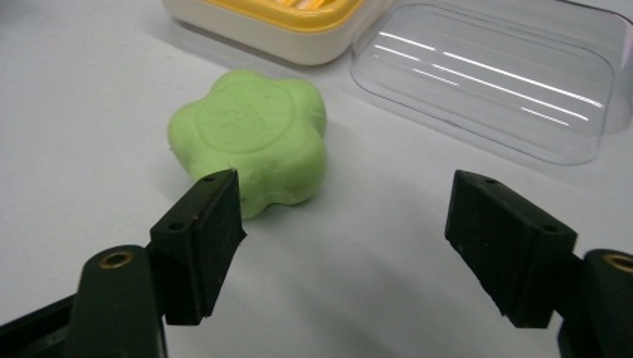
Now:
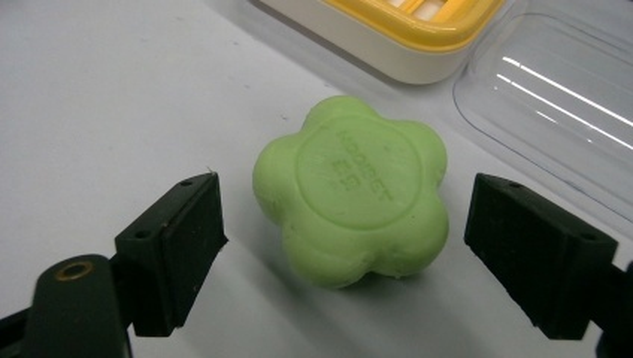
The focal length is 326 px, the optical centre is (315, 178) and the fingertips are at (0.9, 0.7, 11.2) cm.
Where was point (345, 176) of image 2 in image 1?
[234, 119]
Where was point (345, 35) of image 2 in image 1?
[251, 34]
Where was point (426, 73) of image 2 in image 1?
[319, 53]
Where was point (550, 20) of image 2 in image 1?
[429, 7]
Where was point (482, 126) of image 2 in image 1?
[373, 88]
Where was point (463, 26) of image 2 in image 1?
[334, 7]
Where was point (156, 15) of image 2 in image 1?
[102, 45]
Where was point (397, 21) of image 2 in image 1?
[282, 13]
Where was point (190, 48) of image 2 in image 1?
[131, 66]
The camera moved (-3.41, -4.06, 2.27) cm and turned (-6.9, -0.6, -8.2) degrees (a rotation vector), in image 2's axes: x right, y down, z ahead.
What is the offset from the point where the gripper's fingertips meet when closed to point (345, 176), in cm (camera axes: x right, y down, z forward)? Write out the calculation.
Match in image 1: (234, 119)
Lens distortion: small
With the camera's turn undone = (234, 119) rotated by (6.9, 0.6, 8.2) degrees = (247, 66)
Disparity in y = 66 - 176 = -110 px
Pixels from centre = 66 - 178 = -112 px
Depth = (focal length × move down - pixels from centre × move ahead) / disparity = (326 × (-4.06) - (-112) × 2.27) / (-110) = (-1323.56 - (-254.24)) / (-110) = -1069.32 / (-110) = 9.7 cm
Right of the camera = (x - centre x) × depth / focal length = (345 - 315) × 9.7 / 326 = 0.9 cm
Down from the camera = (y - centre y) × depth / focal length = (176 - 178) × 9.7 / 326 = -0.1 cm
Offset = (right, down, depth) - fingertips = (0.9, -0.1, 9.7) - (0.9, 0.7, 11.2) = (0.0, -0.8, -1.5) cm
Would the fingertips close on that exact spot? maybe
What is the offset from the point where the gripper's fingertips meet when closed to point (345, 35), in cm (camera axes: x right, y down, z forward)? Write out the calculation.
Match in image 1: (251, 34)
Lens distortion: small
With the camera's turn undone = (251, 34) rotated by (6.9, 0.6, 8.2) degrees = (276, -24)
Disparity in x = 276 - 345 = -69 px
Pixels from centre = 276 - 315 = -39 px
Depth = (focal length × move right - pixels from centre × move ahead) / disparity = (326 × (-3.41) - (-39) × 2.27) / (-69) = (-1111.66 - (-88.53)) / (-69) = -1023.13 / (-69) = 14.8 cm
Right of the camera = (x - centre x) × depth / focal length = (345 - 315) × 14.8 / 326 = 1.4 cm
Down from the camera = (y - centre y) × depth / focal length = (35 - 178) × 14.8 / 326 = -6.5 cm
Offset = (right, down, depth) - fingertips = (1.4, -6.5, 14.8) - (0.9, 0.7, 11.2) = (0.5, -7.2, 3.6) cm
Would the fingertips close on that exact spot? no
